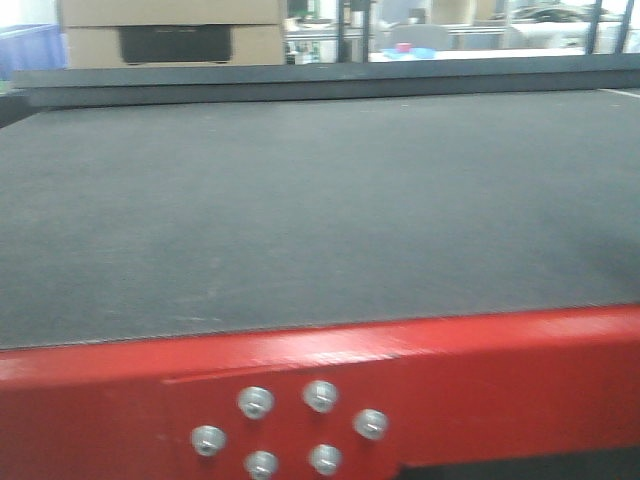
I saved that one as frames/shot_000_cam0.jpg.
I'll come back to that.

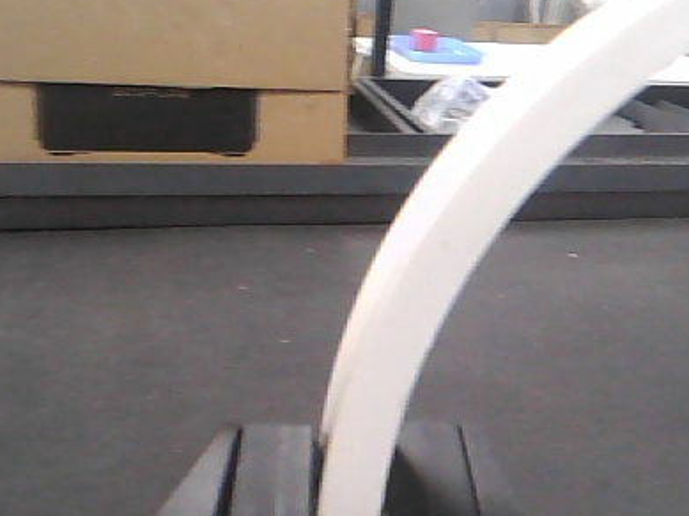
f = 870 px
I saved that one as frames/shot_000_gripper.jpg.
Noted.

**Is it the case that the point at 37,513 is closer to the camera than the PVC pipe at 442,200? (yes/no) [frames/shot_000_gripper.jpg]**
No.

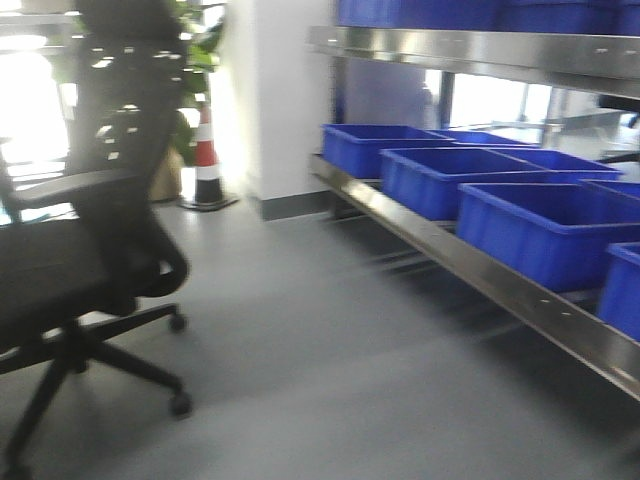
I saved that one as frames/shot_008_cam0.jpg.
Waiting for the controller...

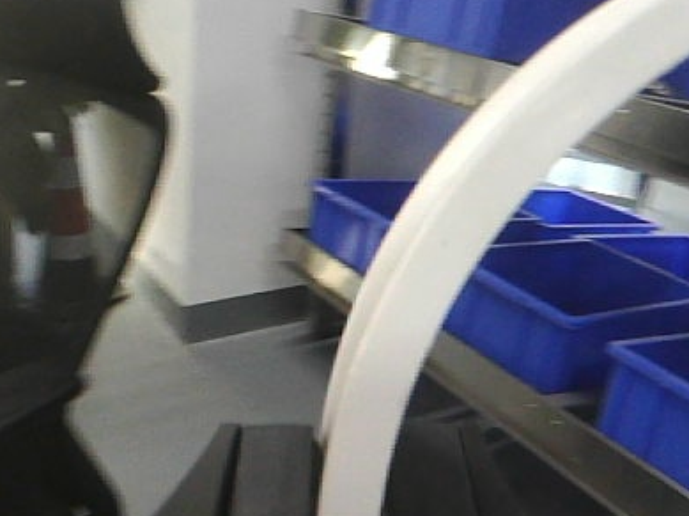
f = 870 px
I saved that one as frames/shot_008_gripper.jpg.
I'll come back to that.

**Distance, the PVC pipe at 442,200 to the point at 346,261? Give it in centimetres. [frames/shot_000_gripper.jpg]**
About 84 cm.

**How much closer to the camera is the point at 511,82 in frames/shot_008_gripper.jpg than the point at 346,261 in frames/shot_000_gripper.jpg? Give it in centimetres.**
84 cm.

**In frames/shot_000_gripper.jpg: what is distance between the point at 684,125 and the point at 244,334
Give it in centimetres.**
About 122 cm.

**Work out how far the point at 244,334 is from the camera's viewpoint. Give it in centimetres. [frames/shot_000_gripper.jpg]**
About 78 cm.

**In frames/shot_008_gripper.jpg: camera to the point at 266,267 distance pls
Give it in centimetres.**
About 225 cm.

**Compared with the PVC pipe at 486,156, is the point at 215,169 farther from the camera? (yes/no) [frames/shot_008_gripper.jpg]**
Yes.

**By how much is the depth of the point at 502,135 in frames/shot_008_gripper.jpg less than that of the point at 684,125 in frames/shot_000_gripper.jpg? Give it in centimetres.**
161 cm.

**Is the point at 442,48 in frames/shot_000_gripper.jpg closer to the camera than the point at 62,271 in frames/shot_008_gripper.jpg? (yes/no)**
No.

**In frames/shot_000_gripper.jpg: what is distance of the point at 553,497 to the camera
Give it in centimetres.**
About 60 cm.

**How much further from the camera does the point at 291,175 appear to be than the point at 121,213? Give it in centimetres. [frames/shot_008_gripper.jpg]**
About 105 cm.

